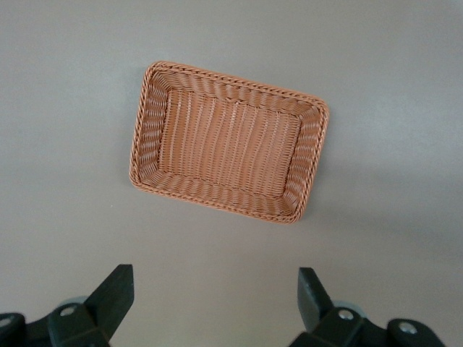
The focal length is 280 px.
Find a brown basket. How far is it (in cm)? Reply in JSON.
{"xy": [226, 142], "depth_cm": 57.5}
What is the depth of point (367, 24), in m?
0.532
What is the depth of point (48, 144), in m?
0.592
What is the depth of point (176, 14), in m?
0.540
